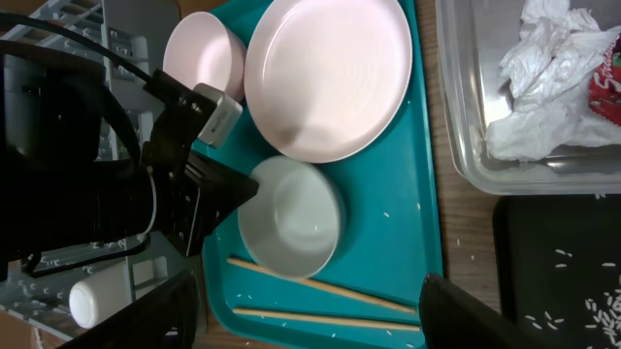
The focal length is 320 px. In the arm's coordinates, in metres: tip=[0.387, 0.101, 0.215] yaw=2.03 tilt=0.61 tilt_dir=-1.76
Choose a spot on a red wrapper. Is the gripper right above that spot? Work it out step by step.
Red wrapper: pixel (604, 87)
Going straight down, the gripper lands at: (427, 196)
Gap right in the image ~ 0.105 m
Gap up in the image ~ 0.079 m
Image right, in the arm's axes = (cos(yaw), sin(yaw)) = (cos(2.03), sin(2.03)) = (-0.443, 0.896)
Image up, in the arm's axes = (-sin(yaw), cos(yaw)) = (-0.896, -0.443)
Move = gap right * image right + gap up * image up = 0.105 * (-0.443, 0.896) + 0.079 * (-0.896, -0.443) = (-0.117, 0.059) m
Goal = tip + move = (0.387, 0.101) + (-0.117, 0.059) = (0.270, 0.160) m
Distance to move = sqrt((-0.117)**2 + 0.059**2) = 0.131 m
Lined up (within 0.02 m)? 0.131 >= 0.02, so no
